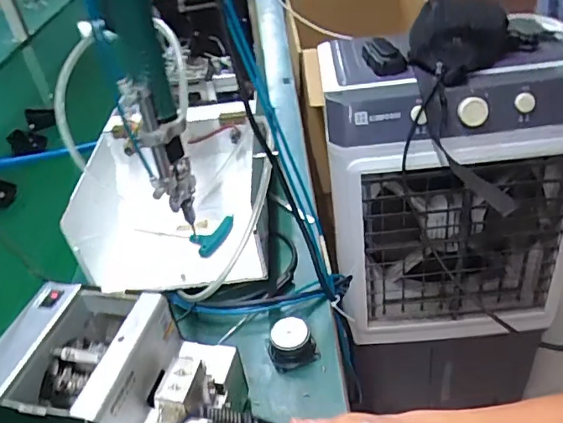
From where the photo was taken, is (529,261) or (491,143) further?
(529,261)

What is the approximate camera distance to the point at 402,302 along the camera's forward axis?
3.122ft

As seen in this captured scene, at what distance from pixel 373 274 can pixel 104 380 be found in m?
0.598

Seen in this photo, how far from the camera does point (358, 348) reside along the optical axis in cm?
101.4

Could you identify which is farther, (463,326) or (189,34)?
(463,326)

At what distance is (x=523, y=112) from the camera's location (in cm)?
70.2

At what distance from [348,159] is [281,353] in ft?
1.112

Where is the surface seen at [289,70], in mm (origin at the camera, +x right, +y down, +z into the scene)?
(19, -306, 1123)

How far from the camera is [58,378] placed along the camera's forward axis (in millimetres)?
456

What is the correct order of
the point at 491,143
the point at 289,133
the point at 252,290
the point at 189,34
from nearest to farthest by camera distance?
the point at 252,290, the point at 491,143, the point at 189,34, the point at 289,133

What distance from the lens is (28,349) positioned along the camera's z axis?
0.418m

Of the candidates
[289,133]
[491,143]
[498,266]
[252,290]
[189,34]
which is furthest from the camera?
[289,133]

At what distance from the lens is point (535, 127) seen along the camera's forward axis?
71.0cm

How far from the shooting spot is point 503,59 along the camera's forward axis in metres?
0.753

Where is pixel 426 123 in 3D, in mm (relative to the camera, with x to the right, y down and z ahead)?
(207, -125, 724)

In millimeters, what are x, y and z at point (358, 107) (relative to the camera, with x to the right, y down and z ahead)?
(113, -152, 746)

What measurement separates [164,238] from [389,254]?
390 millimetres

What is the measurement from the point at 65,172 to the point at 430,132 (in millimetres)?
594

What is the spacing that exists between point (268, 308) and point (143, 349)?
188mm

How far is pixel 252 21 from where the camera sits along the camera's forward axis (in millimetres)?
785

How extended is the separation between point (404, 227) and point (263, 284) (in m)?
0.312

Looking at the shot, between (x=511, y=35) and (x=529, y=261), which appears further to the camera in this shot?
(x=529, y=261)

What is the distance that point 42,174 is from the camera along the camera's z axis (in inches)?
34.38
